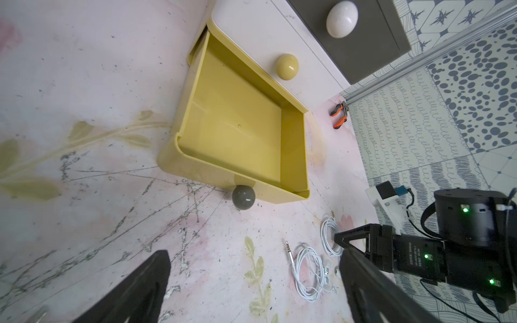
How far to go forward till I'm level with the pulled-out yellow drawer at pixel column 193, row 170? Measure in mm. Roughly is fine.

99 mm.

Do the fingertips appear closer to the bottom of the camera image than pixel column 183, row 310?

No.

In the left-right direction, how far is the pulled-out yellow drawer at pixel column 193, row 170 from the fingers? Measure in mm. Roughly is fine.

64 mm to the left.

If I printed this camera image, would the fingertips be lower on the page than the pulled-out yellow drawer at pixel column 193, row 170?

Yes.

